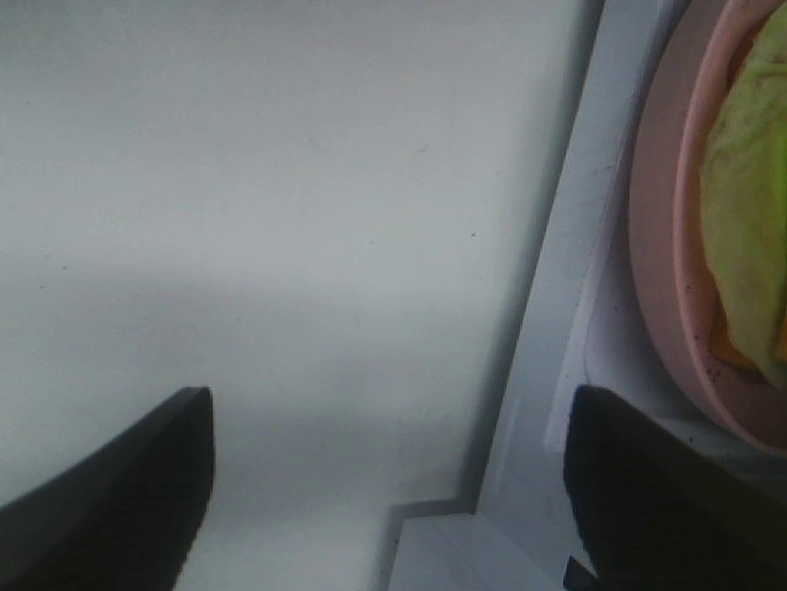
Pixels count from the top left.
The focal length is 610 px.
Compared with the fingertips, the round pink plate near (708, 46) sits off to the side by 3.9 in right.
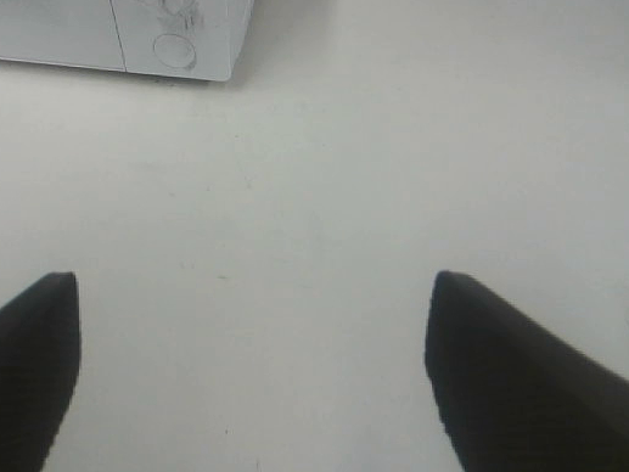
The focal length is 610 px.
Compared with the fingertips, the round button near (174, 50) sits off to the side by 2.2 in left.
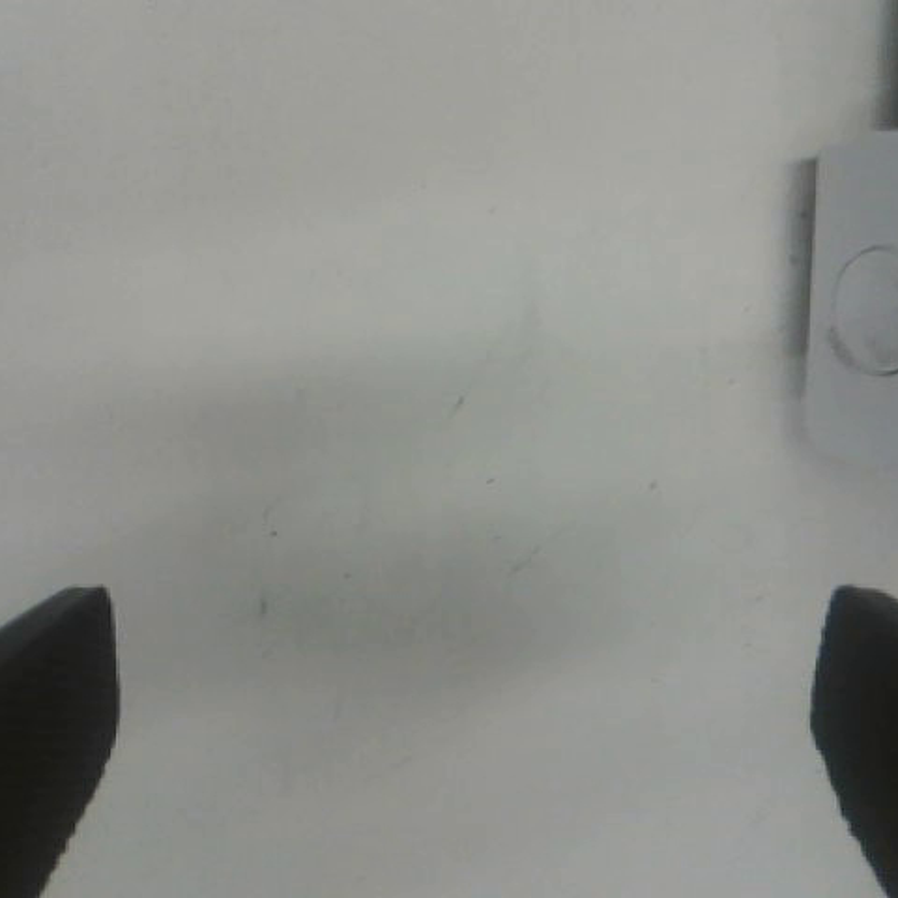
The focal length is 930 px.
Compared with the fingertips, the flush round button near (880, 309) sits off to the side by 4.8 in right.
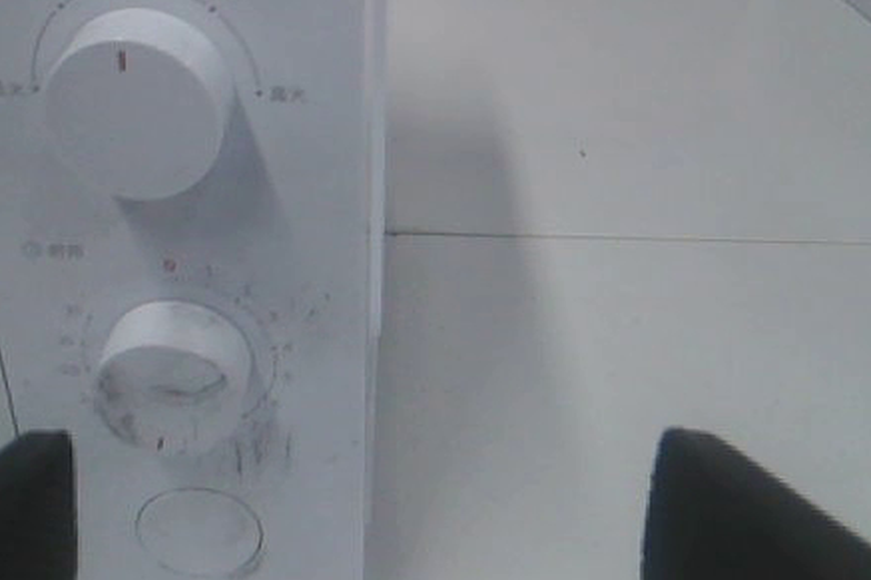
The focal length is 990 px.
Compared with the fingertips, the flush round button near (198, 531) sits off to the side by 1.8 in left.
